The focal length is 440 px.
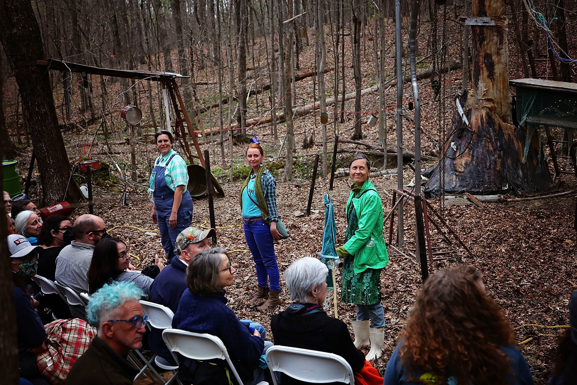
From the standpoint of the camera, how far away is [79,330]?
10.4ft

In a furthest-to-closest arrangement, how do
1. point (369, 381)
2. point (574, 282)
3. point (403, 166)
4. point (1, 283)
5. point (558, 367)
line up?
point (403, 166)
point (574, 282)
point (369, 381)
point (558, 367)
point (1, 283)

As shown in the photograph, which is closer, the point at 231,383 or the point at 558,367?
the point at 558,367

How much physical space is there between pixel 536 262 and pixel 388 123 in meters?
10.3

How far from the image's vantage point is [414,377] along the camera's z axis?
1.88m

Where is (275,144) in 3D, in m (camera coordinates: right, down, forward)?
(-0.45, -1.67, 15.34)

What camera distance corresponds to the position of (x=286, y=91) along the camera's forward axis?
10.7 m

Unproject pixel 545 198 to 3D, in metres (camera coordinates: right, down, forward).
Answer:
(4.63, 0.12, 7.89)

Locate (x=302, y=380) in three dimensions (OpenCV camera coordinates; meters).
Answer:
(0.08, 1.10, 2.56)

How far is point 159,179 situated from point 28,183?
235 inches

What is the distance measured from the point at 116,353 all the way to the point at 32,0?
13319mm

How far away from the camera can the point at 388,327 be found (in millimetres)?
4523

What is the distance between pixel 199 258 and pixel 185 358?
693 mm

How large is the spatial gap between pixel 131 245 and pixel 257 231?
3.57 metres

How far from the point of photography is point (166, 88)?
946cm

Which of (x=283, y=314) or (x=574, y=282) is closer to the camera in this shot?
(x=283, y=314)

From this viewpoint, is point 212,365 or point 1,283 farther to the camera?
point 212,365

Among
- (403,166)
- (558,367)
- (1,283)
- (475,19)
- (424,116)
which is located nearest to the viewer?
(1,283)

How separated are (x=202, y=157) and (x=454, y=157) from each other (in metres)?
5.25

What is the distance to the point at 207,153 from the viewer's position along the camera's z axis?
684cm

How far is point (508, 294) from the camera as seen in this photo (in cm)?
498

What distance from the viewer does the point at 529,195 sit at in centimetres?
810

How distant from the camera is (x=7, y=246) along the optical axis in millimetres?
1300
